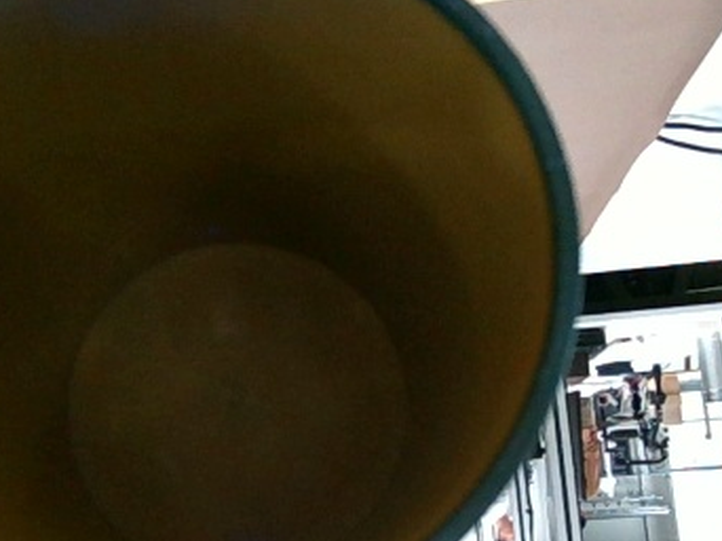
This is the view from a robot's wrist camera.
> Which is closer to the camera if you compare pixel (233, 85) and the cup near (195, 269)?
Pixel (233, 85)
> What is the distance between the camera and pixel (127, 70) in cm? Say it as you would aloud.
Twelve centimetres
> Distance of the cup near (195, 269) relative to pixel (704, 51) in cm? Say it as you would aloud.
Seventy-one centimetres
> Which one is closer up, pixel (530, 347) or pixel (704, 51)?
Pixel (530, 347)
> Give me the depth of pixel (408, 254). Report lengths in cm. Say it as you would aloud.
Fourteen centimetres
